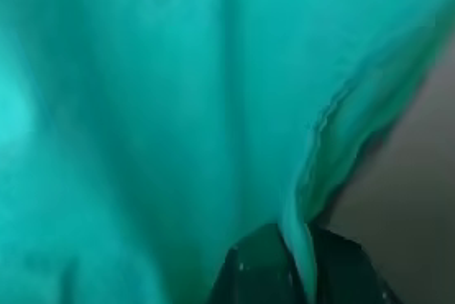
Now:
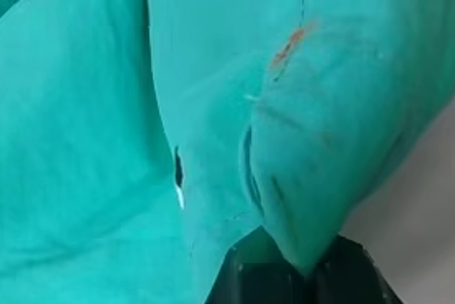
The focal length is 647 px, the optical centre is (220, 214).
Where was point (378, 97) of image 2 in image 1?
moved
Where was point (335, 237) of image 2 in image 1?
on the gripper
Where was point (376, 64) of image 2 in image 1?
moved
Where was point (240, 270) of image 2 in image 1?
on the gripper
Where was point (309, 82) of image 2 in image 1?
moved
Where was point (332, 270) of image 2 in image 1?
on the gripper
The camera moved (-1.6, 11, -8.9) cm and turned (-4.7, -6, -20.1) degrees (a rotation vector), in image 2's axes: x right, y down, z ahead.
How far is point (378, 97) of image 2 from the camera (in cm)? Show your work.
Match in image 1: it moved, so can't triangulate
Depth ≈ 8.0 cm
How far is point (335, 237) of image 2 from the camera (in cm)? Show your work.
Match in image 1: it moves with the camera, so can't triangulate
Depth ≈ 7.7 cm
